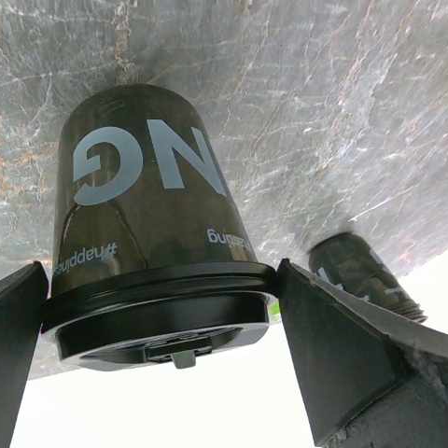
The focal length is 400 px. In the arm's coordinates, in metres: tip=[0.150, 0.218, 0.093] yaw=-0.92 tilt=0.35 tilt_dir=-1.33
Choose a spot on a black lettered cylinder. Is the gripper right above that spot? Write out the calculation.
Black lettered cylinder: pixel (154, 247)
Where the gripper would land: (160, 270)
Error right in the picture ≈ -0.003 m
Error up in the picture ≈ 0.030 m
Picture right, in the arm's axes = (cos(yaw), sin(yaw)) = (cos(-0.92), sin(-0.92)) = (0.606, -0.796)
Picture up, in the arm's axes = (-sin(yaw), cos(yaw)) = (0.796, 0.606)
Move = error right × picture right + error up × picture up = -0.003 × (0.606, -0.796) + 0.030 × (0.796, 0.606) = (0.022, 0.021) m
Target = tip + move = (0.150, 0.218) + (0.022, 0.021) = (0.172, 0.239) m
Length of the move = √(0.022² + 0.021²) = 0.030 m
Lined up (within 0.02 m)? 0.030 ≥ 0.02, so no
